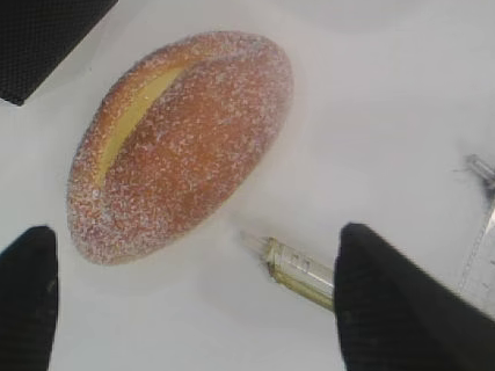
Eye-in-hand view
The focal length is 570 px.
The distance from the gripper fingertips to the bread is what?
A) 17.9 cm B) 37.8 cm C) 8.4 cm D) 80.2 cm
C
